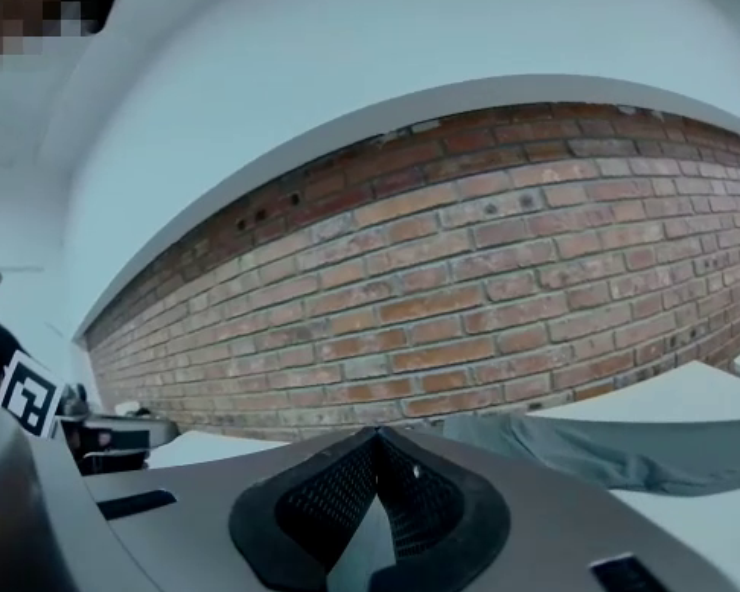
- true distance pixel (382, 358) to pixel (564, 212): 0.539 meters
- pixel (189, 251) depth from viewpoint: 0.710 meters
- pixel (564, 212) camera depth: 0.411 meters
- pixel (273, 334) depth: 0.606 meters
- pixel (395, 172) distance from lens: 0.514 meters
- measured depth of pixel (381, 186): 0.523 meters
